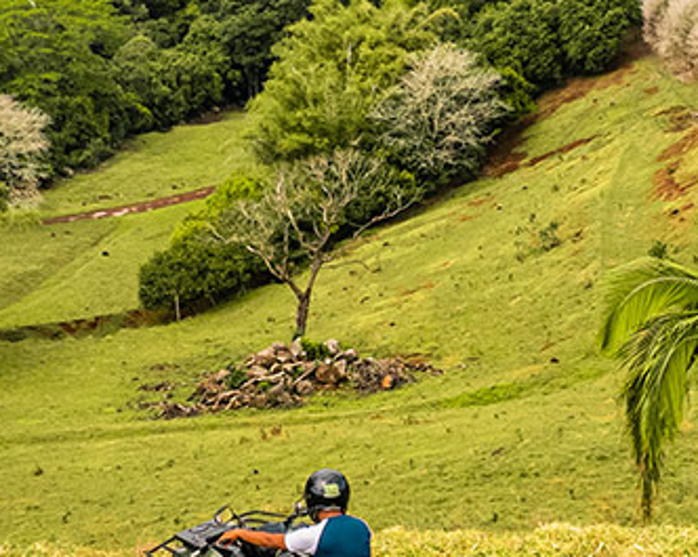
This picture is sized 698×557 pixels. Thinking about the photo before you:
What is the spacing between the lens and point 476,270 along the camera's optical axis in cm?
4369

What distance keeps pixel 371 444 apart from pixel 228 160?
134 feet

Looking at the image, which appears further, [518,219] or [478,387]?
[518,219]

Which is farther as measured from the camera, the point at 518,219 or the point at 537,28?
the point at 537,28

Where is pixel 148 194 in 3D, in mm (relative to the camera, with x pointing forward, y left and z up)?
(67697, 11921, 4977)

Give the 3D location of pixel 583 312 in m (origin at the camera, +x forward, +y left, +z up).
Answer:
(37.01, -7.43, -1.08)

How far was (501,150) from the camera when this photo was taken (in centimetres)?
5998

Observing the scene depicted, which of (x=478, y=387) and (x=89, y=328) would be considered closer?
(x=478, y=387)

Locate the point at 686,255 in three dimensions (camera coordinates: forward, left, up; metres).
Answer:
(37.76, -10.86, 0.74)

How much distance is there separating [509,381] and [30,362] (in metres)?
19.2

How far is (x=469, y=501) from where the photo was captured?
24.4m

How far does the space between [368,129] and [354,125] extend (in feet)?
3.51

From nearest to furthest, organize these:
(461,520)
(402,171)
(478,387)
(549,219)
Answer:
(461,520) < (478,387) < (549,219) < (402,171)

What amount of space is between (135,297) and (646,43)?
102 ft

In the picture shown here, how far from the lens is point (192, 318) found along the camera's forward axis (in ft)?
159

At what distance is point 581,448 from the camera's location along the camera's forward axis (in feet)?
87.1

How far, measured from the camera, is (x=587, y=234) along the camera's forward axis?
42.3 m

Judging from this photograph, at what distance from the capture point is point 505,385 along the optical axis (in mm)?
33478

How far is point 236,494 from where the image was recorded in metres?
26.3

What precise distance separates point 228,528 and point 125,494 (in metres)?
19.2

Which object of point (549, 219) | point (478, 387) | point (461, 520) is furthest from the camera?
point (549, 219)

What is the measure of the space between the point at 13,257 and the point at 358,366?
86.5 feet

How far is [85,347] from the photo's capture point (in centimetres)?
4476
